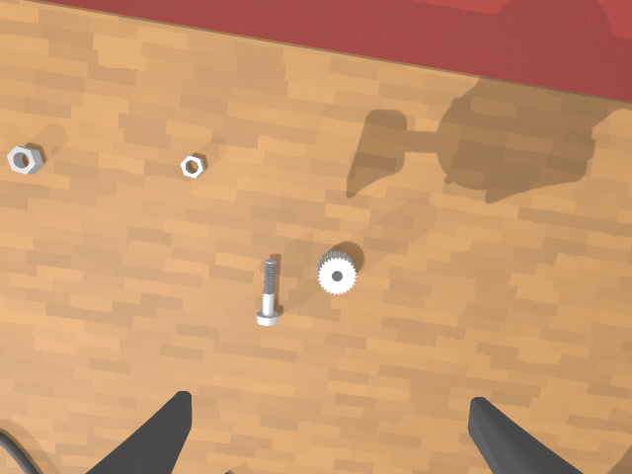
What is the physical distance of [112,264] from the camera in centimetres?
28.4

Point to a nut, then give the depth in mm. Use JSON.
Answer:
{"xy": [188, 171], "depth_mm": 268}

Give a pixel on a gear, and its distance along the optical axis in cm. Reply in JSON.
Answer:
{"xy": [337, 278], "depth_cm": 27.0}

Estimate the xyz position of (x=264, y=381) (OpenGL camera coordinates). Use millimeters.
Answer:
(-38, -107, -301)

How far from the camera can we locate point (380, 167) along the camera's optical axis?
273 millimetres

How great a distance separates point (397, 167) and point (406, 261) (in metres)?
0.065

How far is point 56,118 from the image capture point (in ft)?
0.872

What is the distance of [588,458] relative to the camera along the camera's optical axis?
0.314m

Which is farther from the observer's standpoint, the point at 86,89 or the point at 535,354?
the point at 535,354

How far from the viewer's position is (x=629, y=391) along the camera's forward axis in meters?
0.304

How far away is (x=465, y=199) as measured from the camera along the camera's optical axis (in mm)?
277

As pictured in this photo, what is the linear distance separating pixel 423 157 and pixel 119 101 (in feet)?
0.664

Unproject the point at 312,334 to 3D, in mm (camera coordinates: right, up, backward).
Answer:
(-3, -71, -294)

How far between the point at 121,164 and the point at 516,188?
0.875ft

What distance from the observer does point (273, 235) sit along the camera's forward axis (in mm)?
281

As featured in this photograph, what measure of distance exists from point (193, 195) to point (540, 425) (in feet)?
1.012

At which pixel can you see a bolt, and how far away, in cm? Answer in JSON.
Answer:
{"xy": [269, 296], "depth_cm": 27.7}

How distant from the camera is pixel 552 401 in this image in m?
0.305

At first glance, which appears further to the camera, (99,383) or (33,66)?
(99,383)

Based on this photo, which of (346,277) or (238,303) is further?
(238,303)
